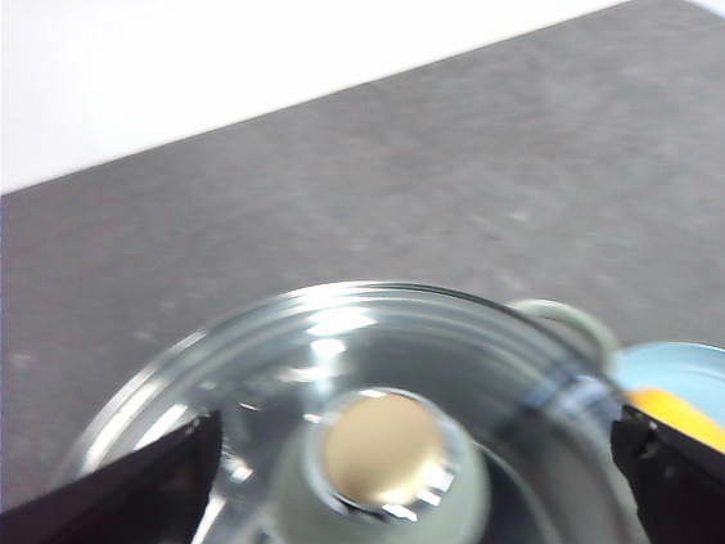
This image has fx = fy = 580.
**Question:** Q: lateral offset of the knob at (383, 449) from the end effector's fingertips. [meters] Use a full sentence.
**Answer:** The TCP must translate sideways to align with the knob at (383, 449), by 0.011 m to the left.

